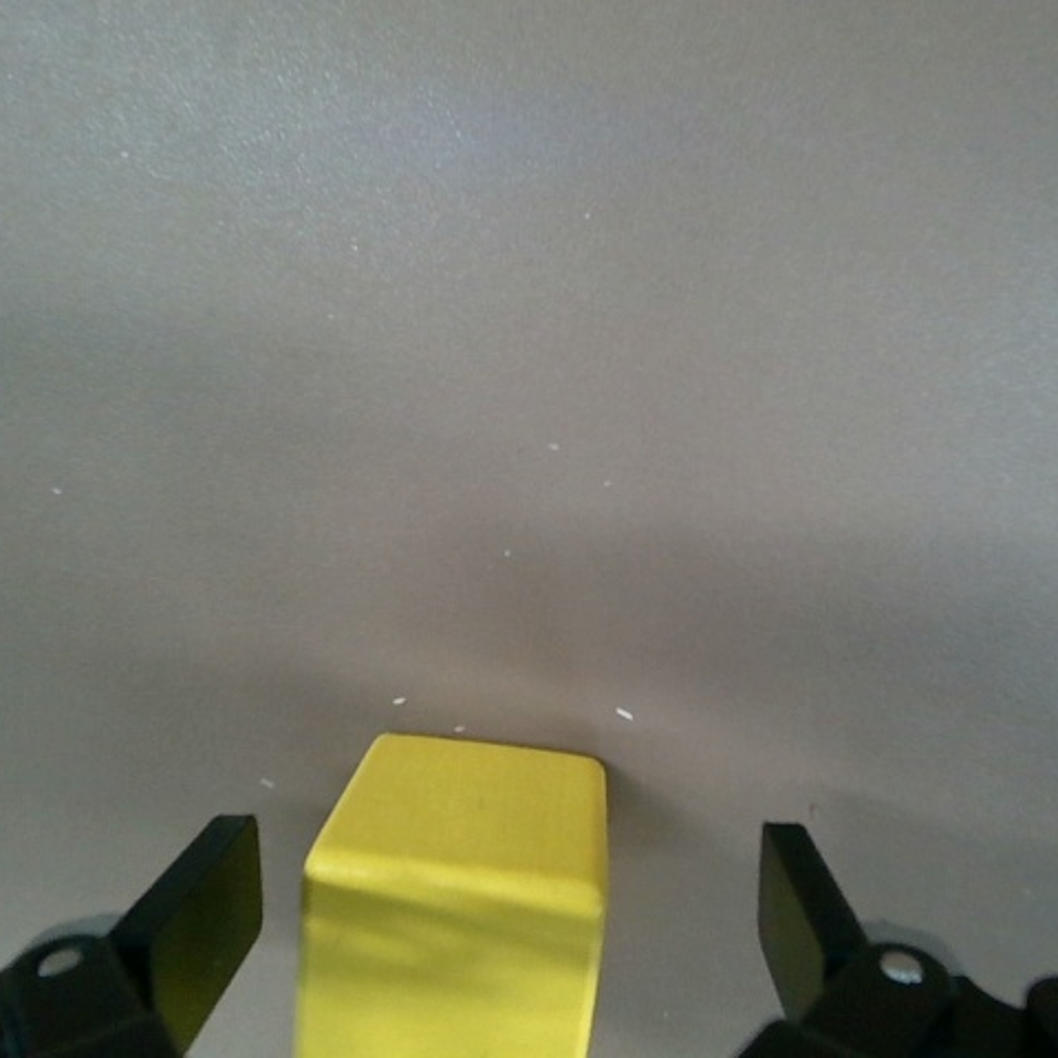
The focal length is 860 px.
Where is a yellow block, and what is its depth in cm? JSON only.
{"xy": [459, 858], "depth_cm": 13.7}
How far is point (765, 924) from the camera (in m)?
0.142
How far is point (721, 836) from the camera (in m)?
0.183
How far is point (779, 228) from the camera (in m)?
0.159
